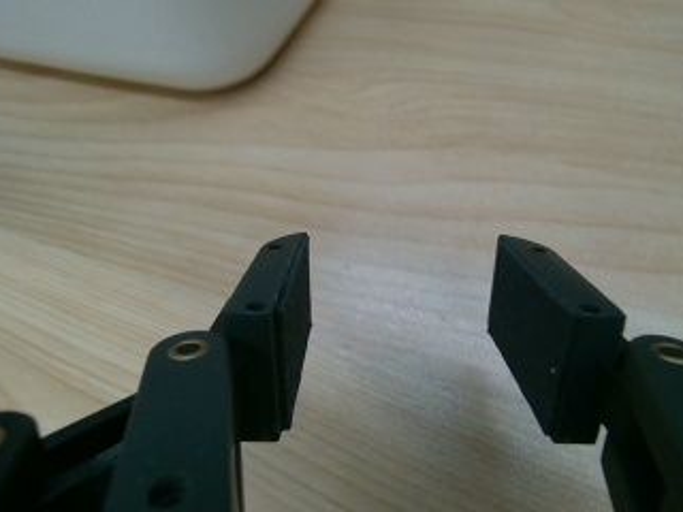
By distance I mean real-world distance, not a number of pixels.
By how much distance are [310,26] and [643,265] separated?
6.75 inches

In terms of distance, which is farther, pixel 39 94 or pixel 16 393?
pixel 39 94

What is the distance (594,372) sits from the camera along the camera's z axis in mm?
72

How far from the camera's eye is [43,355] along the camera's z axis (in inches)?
5.67

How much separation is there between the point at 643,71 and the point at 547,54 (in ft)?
0.120

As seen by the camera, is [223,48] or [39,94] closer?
[223,48]

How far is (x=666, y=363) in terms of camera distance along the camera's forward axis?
0.205 ft

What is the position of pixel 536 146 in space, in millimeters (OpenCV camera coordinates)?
(69, -39, 161)

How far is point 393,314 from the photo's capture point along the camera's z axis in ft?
0.442

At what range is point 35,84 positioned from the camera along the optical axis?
219mm

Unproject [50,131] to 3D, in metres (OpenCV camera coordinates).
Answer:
(-0.122, -0.052, 0.200)

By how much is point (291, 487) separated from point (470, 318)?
0.213 ft

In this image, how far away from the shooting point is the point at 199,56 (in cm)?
17.3

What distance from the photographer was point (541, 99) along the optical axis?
0.172 meters

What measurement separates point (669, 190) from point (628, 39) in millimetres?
79

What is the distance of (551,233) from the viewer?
142 millimetres

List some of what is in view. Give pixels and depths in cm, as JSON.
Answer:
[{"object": "bin", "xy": [126, 43], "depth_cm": 17.7}]

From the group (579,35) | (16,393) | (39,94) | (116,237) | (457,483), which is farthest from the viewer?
(39,94)
